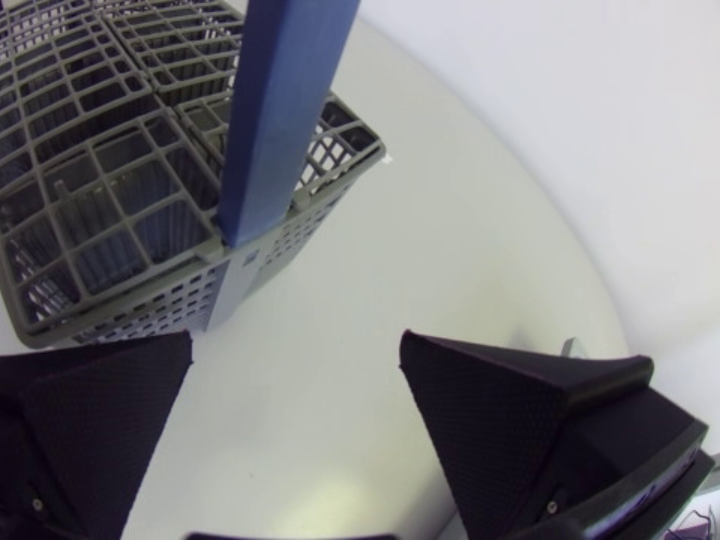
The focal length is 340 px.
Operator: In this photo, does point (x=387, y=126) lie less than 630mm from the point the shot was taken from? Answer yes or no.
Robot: yes
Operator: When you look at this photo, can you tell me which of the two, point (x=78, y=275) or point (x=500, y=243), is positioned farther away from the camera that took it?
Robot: point (x=500, y=243)
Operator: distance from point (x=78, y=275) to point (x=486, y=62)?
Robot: 563mm
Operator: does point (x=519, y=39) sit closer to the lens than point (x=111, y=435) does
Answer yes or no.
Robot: no
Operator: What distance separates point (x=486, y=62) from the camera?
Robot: 435mm
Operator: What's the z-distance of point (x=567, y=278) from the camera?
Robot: 422mm
